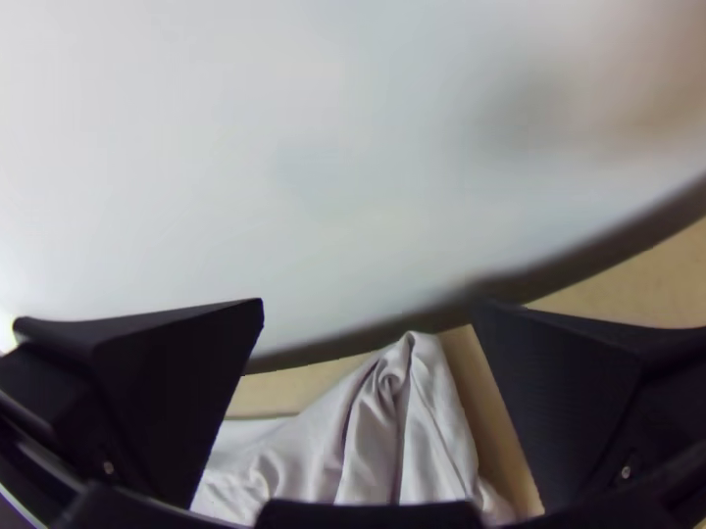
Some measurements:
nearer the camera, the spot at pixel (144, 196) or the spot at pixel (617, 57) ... spot at pixel (617, 57)
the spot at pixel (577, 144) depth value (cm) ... 16
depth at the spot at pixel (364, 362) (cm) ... 28
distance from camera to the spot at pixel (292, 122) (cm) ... 15
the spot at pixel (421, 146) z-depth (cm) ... 16
